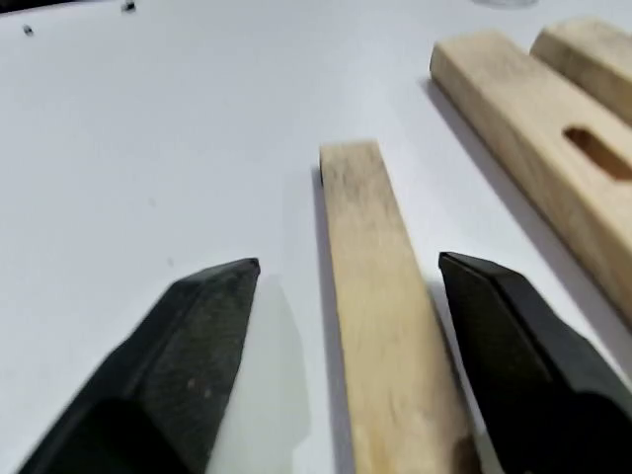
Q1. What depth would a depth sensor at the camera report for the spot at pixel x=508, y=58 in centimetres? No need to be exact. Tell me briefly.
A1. About 16 cm.

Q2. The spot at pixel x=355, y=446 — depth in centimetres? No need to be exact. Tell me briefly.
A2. Estimated at 6 cm.

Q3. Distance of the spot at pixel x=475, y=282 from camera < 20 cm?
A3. yes

